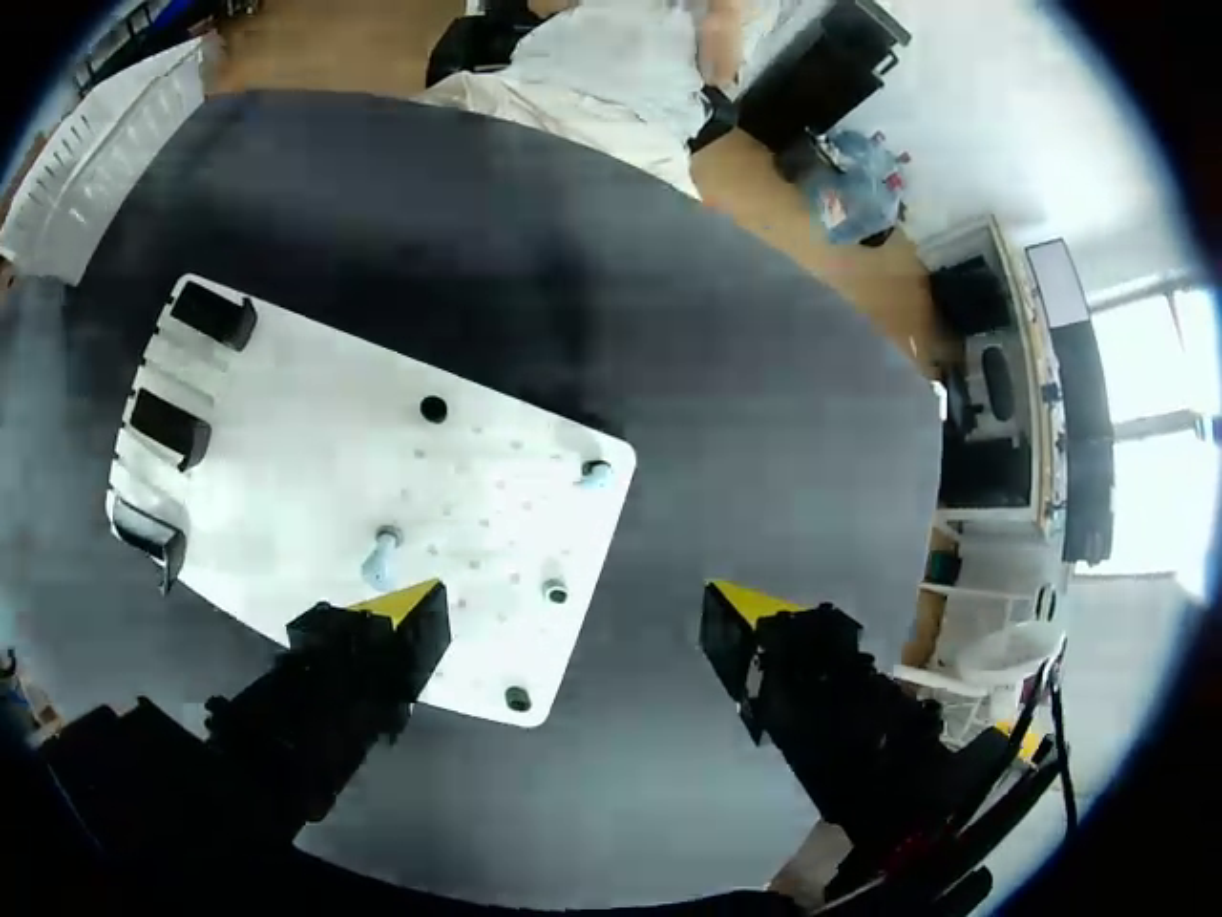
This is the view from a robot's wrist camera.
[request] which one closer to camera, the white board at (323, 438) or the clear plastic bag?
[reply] the white board
